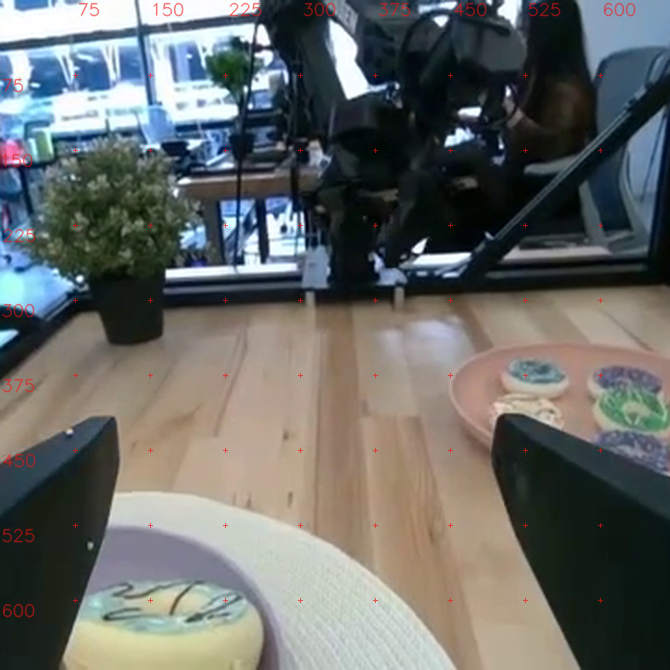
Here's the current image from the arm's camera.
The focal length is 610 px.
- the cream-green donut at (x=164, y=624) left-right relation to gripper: left
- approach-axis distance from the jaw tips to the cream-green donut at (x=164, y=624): 3.2 in
